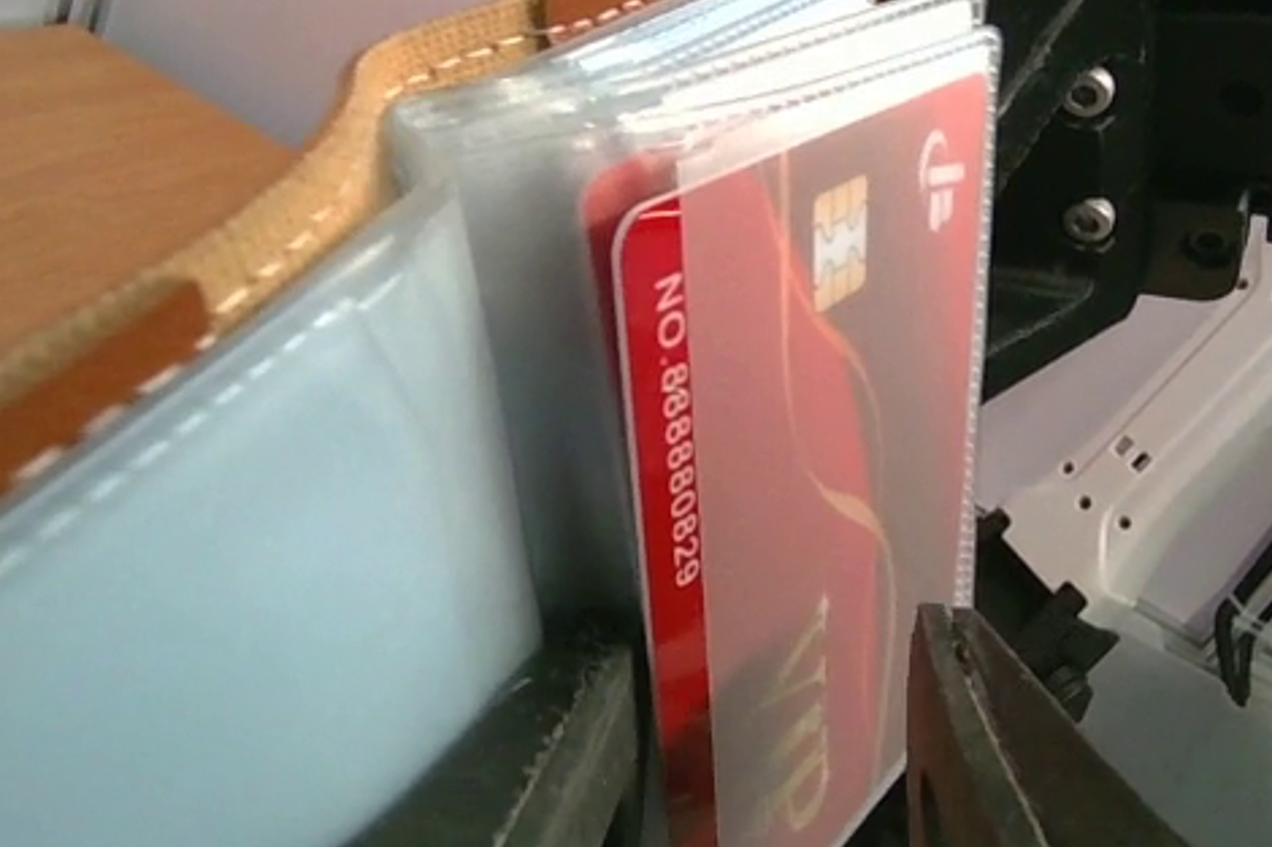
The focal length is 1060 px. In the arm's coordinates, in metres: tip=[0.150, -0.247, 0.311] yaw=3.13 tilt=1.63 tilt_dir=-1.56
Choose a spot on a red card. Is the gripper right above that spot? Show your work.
Red card: at (807, 461)
Going straight down, the gripper lands at: (777, 665)
Offset right in the picture ≈ -0.005 m (measured in the arm's xy plane; from this camera angle, the point appears right of the landing spot)
Offset up in the picture ≈ 0.007 m
Picture right, in the arm's axes = (cos(yaw), sin(yaw)) = (cos(3.13), sin(3.13)) = (-1.000, 0.012)
Picture up, in the arm's axes = (-sin(yaw), cos(yaw)) = (-0.012, -1.000)
Move = offset right * picture right + offset up * picture up = -0.005 * (-1.000, 0.012) + 0.007 * (-0.012, -1.000) = (0.005, -0.007) m
New position = tip + move = (0.150, -0.247) + (0.005, -0.007) = (0.155, -0.254) m
Distance to move = sqrt(0.005^2 + (-0.007)^2) = 0.009 m
Lined up (within 0.02 m)? 0.009 < 0.02, so yes
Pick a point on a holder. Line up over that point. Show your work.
Holder: at (212, 569)
Going straight down, the gripper lands at: (777, 665)
Offset right in the picture ≈ -0.041 m
Offset up in the picture ≈ -0.029 m (measured in the arm's xy plane; from this camera angle, the point appears above the landing spot)
Picture right, in the arm's axes = (cos(yaw), sin(yaw)) = (cos(3.13), sin(3.13)) = (-1.000, 0.012)
Picture up, in the arm's axes = (-sin(yaw), cos(yaw)) = (-0.012, -1.000)
Move = offset right * picture right + offset up * picture up = -0.041 * (-1.000, 0.012) + (-0.029) * (-0.012, -1.000) = (0.041, 0.029) m
New position = tip + move = (0.150, -0.247) + (0.041, 0.029) = (0.191, -0.218) m
Distance to move = sqrt(0.041^2 + 0.029^2) = 0.050 m
Already lined up (within 0.02 m)? 0.050 >= 0.02, so no
